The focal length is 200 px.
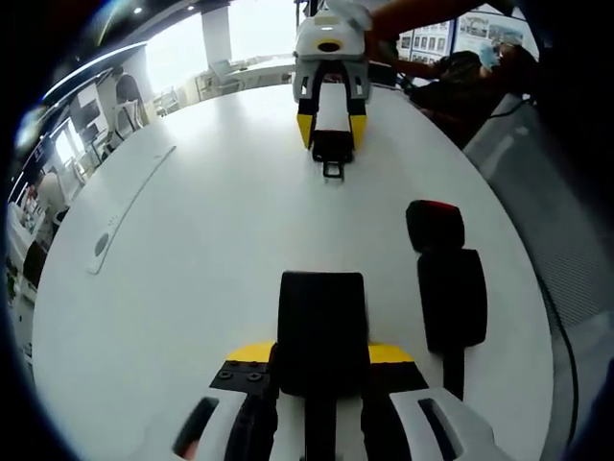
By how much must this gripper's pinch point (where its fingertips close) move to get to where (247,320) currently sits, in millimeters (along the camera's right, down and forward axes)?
(-54, -4, 20)

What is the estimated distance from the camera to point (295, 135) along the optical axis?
0.922 ft

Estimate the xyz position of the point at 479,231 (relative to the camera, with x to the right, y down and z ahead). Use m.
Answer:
(0.185, -0.016, 0.178)

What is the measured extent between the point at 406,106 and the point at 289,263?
535 mm

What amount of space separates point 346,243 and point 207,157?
0.26 metres

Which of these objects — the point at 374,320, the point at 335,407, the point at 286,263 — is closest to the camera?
the point at 335,407

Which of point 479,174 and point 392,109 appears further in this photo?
point 392,109

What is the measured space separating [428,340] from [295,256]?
122 millimetres

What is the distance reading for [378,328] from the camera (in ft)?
0.43

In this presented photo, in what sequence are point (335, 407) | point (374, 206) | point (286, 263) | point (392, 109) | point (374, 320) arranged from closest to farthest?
point (335, 407) < point (374, 320) < point (286, 263) < point (374, 206) < point (392, 109)

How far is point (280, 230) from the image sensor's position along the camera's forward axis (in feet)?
0.59

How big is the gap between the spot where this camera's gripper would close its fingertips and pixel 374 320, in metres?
0.04

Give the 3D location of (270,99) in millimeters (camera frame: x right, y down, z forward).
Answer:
(-124, -387, 426)

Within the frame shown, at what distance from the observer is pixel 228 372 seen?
0.07 metres

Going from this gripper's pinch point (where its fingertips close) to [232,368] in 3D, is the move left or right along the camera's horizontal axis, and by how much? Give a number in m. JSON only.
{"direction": "left", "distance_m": 0.041}

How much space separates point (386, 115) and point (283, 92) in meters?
0.32

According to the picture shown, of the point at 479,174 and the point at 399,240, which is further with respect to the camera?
the point at 479,174

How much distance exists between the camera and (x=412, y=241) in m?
0.16

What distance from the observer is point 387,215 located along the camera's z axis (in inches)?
7.40

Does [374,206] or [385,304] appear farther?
[374,206]

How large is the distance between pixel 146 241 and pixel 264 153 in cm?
19.4

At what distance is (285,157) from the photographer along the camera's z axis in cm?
24.6

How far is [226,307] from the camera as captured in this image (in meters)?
0.14

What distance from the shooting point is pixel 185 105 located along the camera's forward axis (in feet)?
8.54

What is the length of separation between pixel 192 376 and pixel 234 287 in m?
0.08

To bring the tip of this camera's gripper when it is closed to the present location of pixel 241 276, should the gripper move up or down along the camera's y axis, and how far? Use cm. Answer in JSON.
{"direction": "up", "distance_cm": 3.4}

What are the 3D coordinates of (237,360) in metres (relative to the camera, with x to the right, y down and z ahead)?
(-0.037, 0.054, 0.079)
